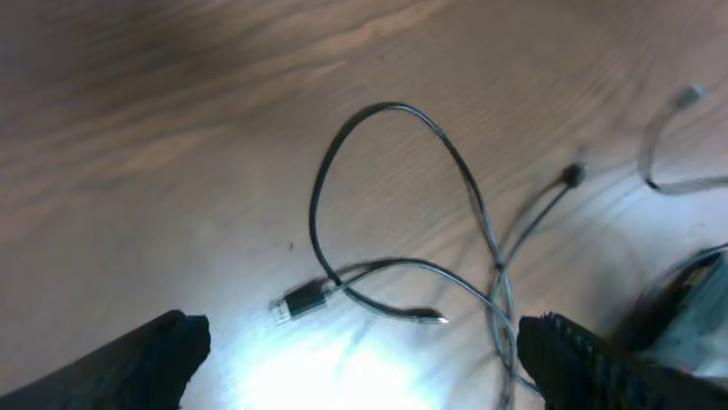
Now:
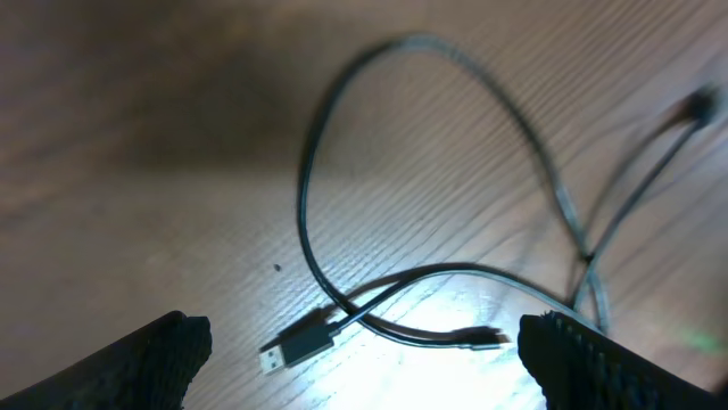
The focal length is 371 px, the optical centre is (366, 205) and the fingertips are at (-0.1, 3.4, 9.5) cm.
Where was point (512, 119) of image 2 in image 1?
[457, 165]
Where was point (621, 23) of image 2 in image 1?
[526, 116]
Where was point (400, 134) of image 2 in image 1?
[384, 166]
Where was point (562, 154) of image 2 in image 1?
[487, 193]
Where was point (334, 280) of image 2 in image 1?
[330, 261]
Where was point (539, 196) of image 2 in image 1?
[472, 219]
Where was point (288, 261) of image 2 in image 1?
[300, 241]
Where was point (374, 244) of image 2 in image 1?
[359, 238]
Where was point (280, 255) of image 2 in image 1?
[294, 237]
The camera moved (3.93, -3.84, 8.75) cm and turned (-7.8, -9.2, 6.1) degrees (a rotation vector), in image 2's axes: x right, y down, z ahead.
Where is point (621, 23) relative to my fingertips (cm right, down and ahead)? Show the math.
Same point in image 1: (526, 116)
Lens distortion: small, but the parallax is too slight for a reliable depth
Depth by eye: about 23.0 cm
Right of the camera: about 16.0 cm
Down from the camera: about -11.4 cm
Offset = (right, down, depth) - fingertips = (16.0, -11.4, 23.0) - (-0.1, 3.4, 9.5) = (16.1, -14.8, 13.5) cm
If I closed now, would that point be between the fingertips? no
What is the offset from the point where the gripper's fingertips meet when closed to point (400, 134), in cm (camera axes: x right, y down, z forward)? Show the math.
Same point in image 1: (384, 166)
Lens distortion: small
With the camera's turn undone = (384, 166) rotated by (7.8, 9.2, -6.1) degrees = (439, 107)
Shift in x = 439 - 400 = 39 px
Pixels from centre = 439 - 366 = 73 px
Depth = (focal length * move right - pixels from centre * move ahead) / shift = (371 * 3.93 - 73 * 8.75) / 39 = (1458.03 - 638.75) / 39 = 819.28 / 39 = 21.0 cm
Right of the camera = (x - centre x) * depth / focal length = (400 - 366) * 21.0 / 371 = 1.9 cm
Down from the camera = (y - centre y) * depth / focal length = (134 - 205) * 21.0 / 371 = -4.0 cm
Offset = (right, down, depth) - fingertips = (1.9, -4.0, 21.0) - (-0.1, 3.4, 9.5) = (2.0, -7.4, 11.5) cm
If I closed now, would that point be between the fingertips? no
